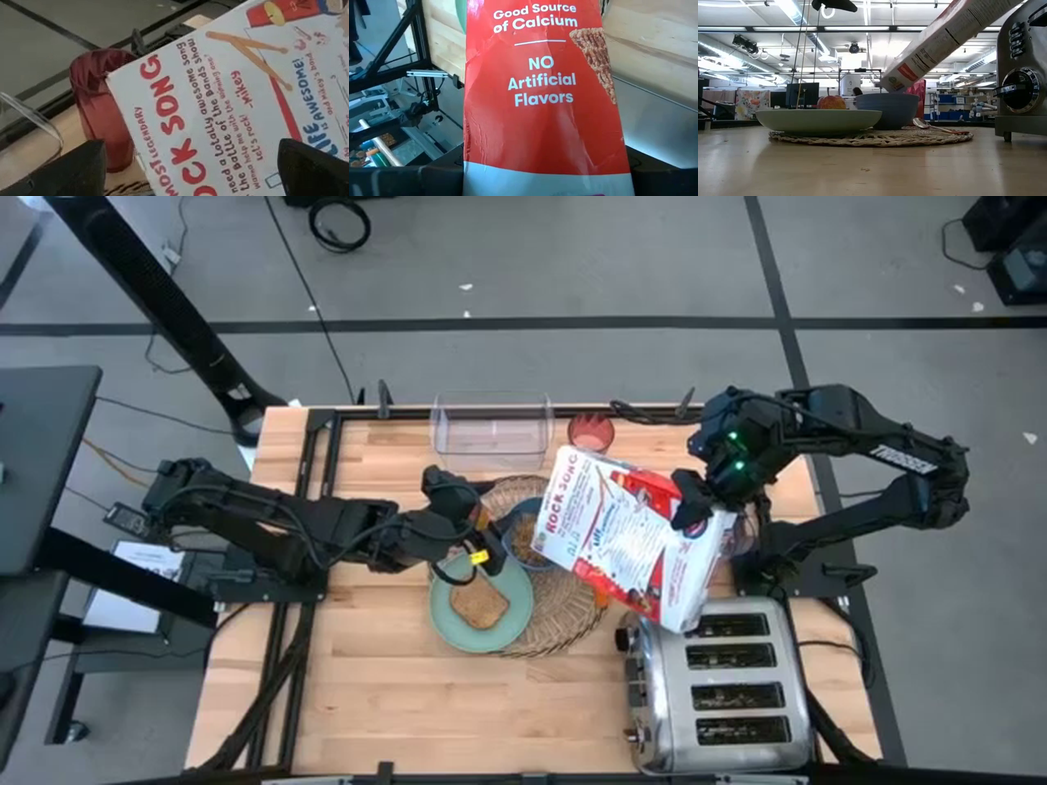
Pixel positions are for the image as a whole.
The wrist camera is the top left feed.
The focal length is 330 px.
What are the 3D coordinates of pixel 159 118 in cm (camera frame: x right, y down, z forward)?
(-1.2, 1.6, 26.3)

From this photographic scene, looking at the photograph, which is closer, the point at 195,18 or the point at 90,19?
the point at 195,18

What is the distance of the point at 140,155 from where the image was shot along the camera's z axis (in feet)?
0.86

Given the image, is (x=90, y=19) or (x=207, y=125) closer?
(x=207, y=125)

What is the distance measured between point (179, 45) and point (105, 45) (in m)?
2.26

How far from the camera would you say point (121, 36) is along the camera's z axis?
8.370ft

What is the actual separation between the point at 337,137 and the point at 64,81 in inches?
78.87

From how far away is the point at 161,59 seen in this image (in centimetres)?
26.8

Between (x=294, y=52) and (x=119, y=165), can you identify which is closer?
(x=294, y=52)

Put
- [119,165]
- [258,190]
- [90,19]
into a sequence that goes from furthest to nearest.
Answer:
[90,19]
[119,165]
[258,190]

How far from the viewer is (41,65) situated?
7.137ft

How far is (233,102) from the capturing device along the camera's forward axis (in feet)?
0.85

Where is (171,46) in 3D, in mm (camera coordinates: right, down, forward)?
(-2, -42, 269)

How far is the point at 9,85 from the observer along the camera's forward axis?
1992 mm

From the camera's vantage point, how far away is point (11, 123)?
0.49m

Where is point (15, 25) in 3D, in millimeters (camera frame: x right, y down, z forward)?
(-1251, -575, 2551)

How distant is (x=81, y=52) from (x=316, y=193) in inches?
94.17

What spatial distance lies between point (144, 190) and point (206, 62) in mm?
243

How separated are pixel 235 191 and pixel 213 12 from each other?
286.4 cm

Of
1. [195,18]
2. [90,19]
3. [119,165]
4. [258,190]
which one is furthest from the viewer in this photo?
[90,19]

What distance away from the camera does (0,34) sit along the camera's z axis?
2430 mm

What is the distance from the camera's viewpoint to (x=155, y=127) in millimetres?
263
